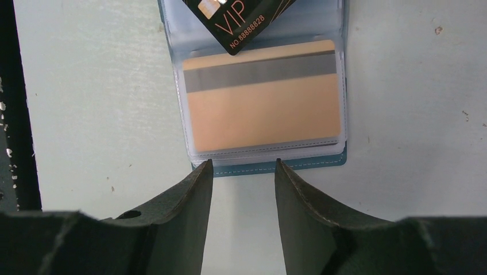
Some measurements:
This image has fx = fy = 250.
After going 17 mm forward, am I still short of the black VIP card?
yes
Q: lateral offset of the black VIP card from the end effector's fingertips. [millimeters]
left: 3 mm
